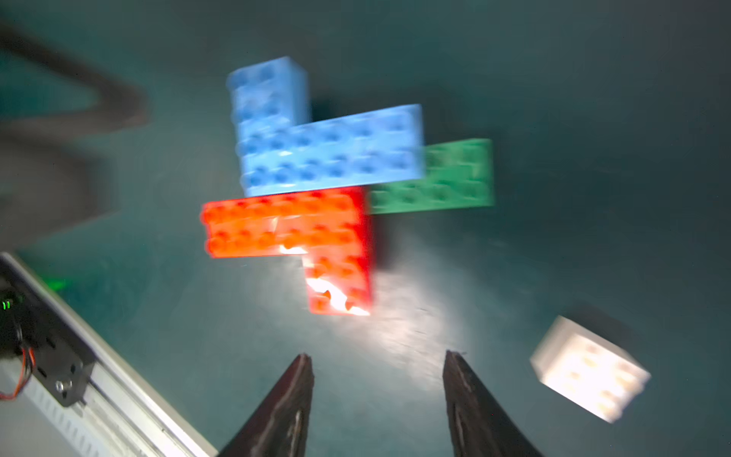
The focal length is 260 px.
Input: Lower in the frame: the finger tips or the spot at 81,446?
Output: the spot at 81,446
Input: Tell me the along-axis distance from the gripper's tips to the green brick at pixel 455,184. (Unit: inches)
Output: approx. 2.7 inches
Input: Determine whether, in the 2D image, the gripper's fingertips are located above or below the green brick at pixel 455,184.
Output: below
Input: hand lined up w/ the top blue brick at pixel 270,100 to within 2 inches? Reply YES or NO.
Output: NO
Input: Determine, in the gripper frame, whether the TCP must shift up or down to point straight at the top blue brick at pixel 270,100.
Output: up
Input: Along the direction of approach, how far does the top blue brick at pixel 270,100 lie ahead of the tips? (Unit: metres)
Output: approx. 0.087 metres
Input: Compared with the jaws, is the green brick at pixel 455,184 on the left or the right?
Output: right
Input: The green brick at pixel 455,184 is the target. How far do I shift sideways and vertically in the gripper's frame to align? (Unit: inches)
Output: right: 1.6 inches, then up: 1.8 inches
